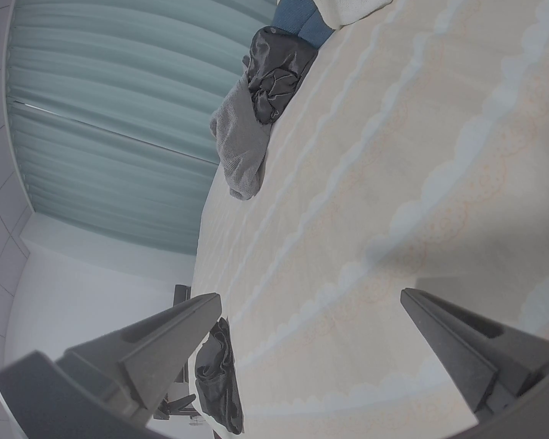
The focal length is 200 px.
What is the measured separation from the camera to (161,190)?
1908 millimetres

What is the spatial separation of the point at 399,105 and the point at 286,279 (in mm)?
193

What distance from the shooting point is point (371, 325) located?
0.352 ft

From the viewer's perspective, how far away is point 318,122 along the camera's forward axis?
0.687ft

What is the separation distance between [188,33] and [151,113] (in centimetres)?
66.1

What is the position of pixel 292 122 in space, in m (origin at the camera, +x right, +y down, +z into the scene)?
(0.025, -0.151, 0.284)

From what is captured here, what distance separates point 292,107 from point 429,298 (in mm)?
328

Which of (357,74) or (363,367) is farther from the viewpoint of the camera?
(357,74)

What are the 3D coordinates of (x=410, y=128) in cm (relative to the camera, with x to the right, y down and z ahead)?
(8.7, -5.8, 10.1)

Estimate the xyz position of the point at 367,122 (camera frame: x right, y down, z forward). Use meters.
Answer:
(0.075, -0.079, 0.137)

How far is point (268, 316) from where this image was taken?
23.5 cm

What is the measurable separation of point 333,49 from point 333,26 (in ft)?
0.121

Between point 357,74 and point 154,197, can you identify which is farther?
point 154,197

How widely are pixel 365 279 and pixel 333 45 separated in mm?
307

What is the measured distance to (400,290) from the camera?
0.314 ft

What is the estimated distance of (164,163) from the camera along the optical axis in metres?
1.681

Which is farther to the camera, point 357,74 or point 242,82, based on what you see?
point 242,82

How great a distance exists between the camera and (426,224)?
8.7 cm

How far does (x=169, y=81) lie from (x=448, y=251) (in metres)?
1.699

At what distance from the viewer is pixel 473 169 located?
6.4 cm

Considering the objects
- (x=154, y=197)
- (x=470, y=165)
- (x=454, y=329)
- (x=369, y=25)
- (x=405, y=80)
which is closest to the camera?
(x=454, y=329)

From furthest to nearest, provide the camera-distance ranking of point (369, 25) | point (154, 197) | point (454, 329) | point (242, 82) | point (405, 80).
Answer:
point (154, 197)
point (242, 82)
point (369, 25)
point (405, 80)
point (454, 329)

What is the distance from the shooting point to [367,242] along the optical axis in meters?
0.124
